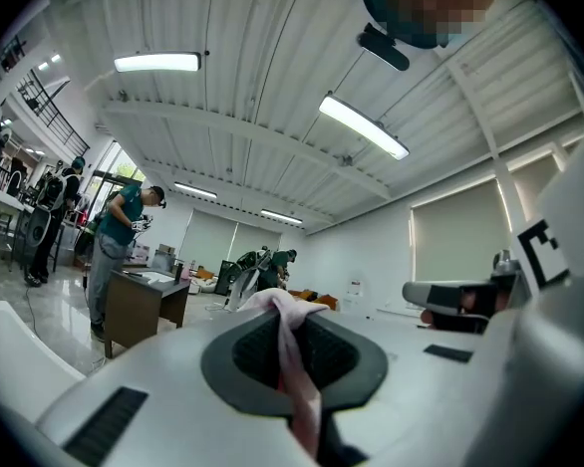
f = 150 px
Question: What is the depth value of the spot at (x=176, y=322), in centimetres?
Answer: The camera is 136.9 cm from the spot at (x=176, y=322).

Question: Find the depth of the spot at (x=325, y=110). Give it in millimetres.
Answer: I'd say 1205 mm.

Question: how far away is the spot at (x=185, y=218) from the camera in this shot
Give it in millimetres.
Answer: 4380 mm, roughly.

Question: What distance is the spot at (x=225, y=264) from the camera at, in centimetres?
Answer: That's 455.3 cm.

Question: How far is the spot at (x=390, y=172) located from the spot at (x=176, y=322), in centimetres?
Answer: ~381.7 cm

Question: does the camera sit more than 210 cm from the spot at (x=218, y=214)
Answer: yes

